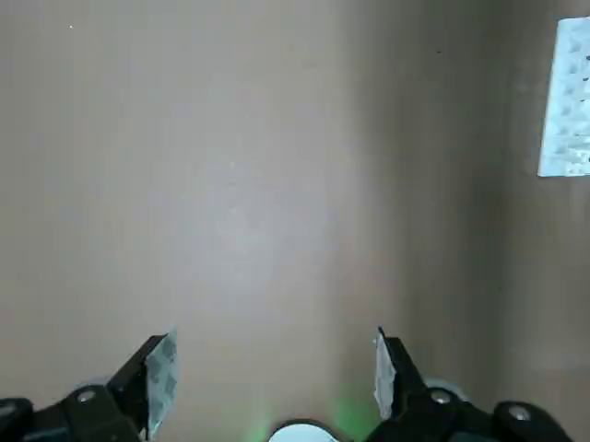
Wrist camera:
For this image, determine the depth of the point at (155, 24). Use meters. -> The camera is 0.520 meters from the point at (155, 24).
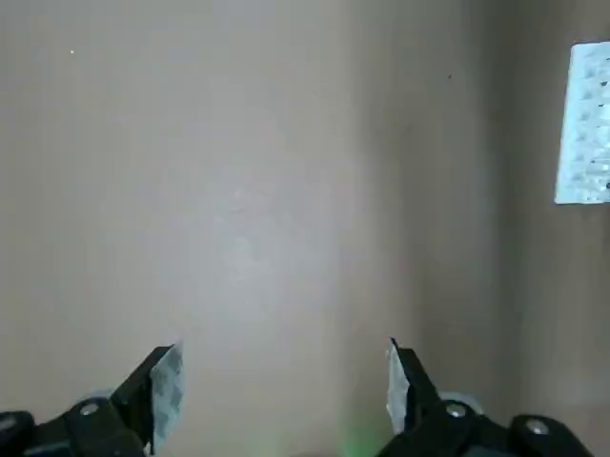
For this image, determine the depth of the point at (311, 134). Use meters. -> The camera is 0.544 meters from the point at (311, 134).
